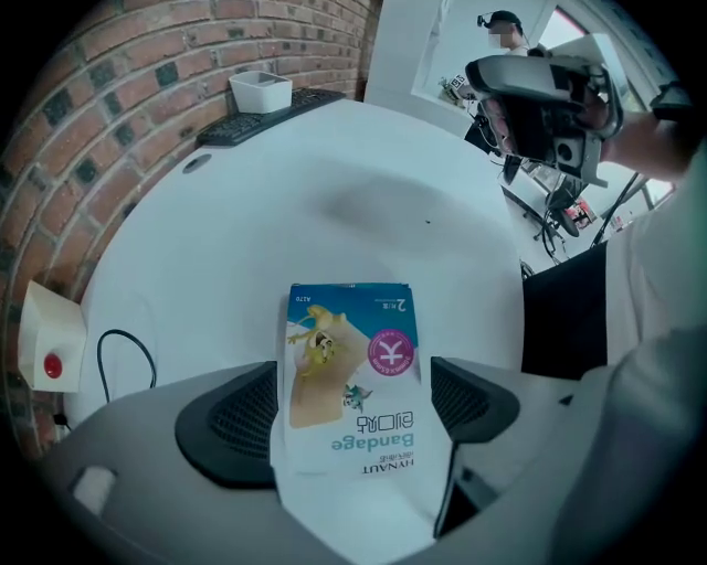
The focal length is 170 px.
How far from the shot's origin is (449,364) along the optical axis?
0.220 feet

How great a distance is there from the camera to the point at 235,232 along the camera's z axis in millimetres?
140

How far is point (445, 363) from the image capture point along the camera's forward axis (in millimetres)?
69

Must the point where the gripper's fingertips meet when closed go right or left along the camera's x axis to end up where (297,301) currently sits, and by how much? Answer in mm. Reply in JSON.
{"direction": "left", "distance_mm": 45}

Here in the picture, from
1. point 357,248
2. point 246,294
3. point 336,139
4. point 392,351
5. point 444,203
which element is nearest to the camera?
point 392,351

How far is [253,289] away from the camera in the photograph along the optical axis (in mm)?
121

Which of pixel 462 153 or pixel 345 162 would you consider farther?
pixel 462 153

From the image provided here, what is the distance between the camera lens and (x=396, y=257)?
0.149 m

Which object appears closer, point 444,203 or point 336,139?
point 444,203

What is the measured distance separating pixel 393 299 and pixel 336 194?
0.133 meters

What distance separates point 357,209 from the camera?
16.7 centimetres

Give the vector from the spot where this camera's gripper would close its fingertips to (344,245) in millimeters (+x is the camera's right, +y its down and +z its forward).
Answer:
(-18, -84, 37)

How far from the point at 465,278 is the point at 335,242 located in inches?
5.26

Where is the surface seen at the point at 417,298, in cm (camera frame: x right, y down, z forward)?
(5.2, 1.6, 13.5)

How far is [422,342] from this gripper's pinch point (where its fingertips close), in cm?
4.6

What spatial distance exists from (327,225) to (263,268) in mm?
71

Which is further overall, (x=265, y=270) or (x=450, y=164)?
(x=450, y=164)

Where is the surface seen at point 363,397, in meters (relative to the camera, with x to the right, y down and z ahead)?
(0.005, 0.069, 0.085)

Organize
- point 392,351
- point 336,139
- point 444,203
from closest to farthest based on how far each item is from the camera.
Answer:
point 392,351
point 444,203
point 336,139

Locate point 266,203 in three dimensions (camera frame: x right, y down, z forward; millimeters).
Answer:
(-96, -82, 157)

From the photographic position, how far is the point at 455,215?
18.6cm

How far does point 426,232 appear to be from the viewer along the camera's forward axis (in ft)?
0.547

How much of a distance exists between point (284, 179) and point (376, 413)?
0.243 meters

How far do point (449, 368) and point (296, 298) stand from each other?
94 millimetres

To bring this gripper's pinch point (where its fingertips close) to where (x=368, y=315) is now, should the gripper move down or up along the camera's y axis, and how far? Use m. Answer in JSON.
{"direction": "up", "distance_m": 0.031}

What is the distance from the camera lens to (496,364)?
0.119m

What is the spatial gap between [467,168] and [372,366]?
0.388 m
